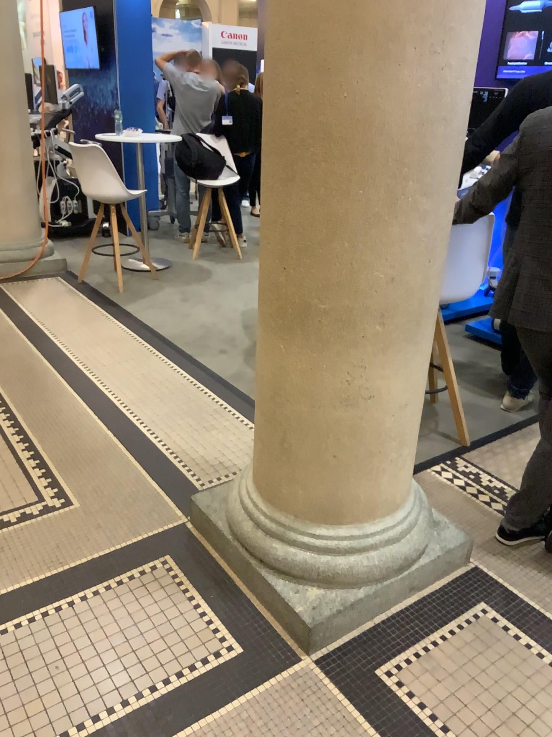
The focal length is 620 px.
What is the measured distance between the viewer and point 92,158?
4.54m

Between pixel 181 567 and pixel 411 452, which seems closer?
pixel 411 452

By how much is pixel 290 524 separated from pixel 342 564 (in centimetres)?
20

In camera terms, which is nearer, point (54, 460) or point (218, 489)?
point (218, 489)

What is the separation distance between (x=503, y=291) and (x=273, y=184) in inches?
35.1

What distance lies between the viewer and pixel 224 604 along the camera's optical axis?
1.93m

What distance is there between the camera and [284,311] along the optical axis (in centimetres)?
168

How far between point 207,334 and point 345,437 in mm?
2430

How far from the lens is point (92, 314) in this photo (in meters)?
4.37

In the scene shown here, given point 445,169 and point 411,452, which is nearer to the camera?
point 445,169

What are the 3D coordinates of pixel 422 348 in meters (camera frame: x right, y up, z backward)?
(0.41, 0.05, -1.74)

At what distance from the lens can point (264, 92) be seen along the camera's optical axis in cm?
153

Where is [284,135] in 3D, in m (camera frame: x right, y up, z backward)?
(0.02, 0.57, -1.51)

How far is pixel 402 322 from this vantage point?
1653 millimetres

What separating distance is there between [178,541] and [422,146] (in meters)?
1.52

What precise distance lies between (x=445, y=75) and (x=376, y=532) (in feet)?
4.23

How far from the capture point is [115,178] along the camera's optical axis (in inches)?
181

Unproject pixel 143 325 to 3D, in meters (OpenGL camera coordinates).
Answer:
(-0.91, 0.28, -4.20)

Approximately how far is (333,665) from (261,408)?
2.46 feet

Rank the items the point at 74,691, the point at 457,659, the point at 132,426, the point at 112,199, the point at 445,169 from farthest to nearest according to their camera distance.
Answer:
the point at 112,199 > the point at 132,426 > the point at 457,659 > the point at 74,691 > the point at 445,169

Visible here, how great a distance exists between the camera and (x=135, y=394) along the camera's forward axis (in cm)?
322

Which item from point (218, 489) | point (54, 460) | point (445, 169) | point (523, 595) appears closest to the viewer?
point (445, 169)

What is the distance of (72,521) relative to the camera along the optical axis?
2271 millimetres
